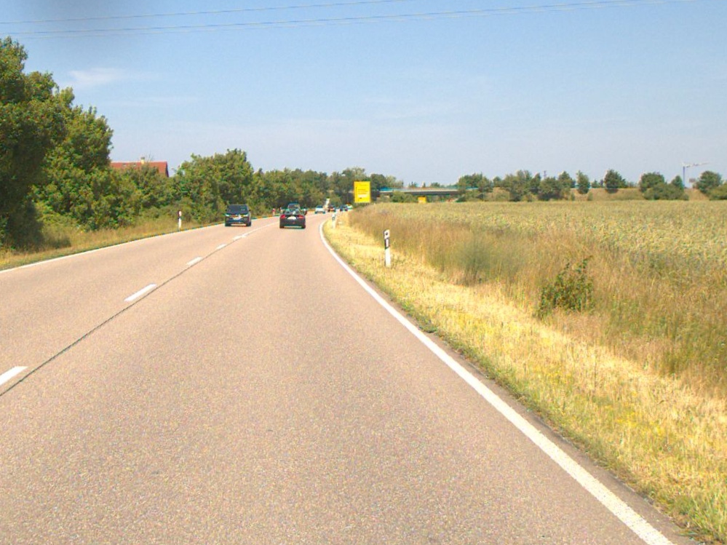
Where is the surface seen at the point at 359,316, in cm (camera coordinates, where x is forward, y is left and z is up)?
(1693, 7, -59)

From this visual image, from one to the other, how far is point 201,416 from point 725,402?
489cm

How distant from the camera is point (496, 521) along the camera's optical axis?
5.97m

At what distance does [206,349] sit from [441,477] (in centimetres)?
618

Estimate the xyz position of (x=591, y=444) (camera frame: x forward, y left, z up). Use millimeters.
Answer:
(7780, -1468, -1060)

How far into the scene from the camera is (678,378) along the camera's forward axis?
40.3 feet

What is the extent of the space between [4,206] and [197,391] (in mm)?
32401

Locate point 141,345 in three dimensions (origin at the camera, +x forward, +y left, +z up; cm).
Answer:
(1311, 249, -77)

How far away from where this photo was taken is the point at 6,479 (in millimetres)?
6644

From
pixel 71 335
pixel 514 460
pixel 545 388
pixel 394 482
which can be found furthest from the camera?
pixel 71 335

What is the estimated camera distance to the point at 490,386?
10.5m

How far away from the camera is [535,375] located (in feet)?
34.8

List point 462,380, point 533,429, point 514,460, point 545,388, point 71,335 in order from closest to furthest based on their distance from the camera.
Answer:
point 514,460
point 533,429
point 545,388
point 462,380
point 71,335

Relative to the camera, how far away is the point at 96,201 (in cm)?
5978

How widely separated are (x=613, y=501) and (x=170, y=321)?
1005 cm

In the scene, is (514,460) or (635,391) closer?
(514,460)

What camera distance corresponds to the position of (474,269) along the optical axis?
84.5 feet

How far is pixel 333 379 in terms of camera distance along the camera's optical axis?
10.7 m

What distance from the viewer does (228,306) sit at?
726 inches

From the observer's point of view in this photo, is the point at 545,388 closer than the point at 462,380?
Yes

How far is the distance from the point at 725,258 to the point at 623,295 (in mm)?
3276

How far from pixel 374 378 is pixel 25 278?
1596 cm
